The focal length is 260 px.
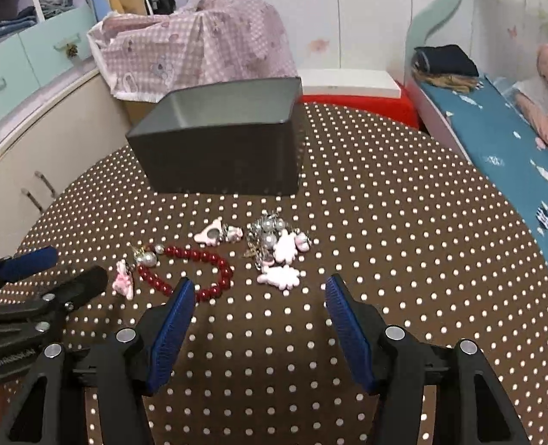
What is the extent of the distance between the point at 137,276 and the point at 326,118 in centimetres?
26.1

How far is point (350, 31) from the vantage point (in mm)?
1108

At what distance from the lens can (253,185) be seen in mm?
215

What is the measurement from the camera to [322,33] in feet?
3.766

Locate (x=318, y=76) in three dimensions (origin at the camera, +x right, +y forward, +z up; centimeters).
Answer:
(23.9, 120.6, 74.5)

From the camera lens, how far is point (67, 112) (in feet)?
1.962

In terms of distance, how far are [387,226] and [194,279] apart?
0.144 m

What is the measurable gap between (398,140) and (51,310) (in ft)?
1.046

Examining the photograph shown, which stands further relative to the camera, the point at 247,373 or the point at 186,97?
the point at 186,97

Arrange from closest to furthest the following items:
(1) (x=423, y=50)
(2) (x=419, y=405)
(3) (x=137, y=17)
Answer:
(2) (x=419, y=405), (3) (x=137, y=17), (1) (x=423, y=50)

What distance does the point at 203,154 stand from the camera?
0.646ft

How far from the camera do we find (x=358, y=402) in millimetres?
112

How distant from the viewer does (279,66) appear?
1.059m

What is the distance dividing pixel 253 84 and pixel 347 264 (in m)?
0.180

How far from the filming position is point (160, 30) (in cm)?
59.5

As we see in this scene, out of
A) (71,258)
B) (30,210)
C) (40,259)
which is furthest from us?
(30,210)

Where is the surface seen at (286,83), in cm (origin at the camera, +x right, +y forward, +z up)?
(1.3, 21.7, 12.6)

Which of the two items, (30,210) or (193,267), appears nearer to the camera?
(193,267)

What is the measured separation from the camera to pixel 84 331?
5.98 inches

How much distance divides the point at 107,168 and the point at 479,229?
16.24 inches

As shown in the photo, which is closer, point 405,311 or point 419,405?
point 419,405

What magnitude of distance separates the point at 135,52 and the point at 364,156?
32.83 inches

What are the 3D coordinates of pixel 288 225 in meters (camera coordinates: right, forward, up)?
(0.011, 0.195, -0.002)
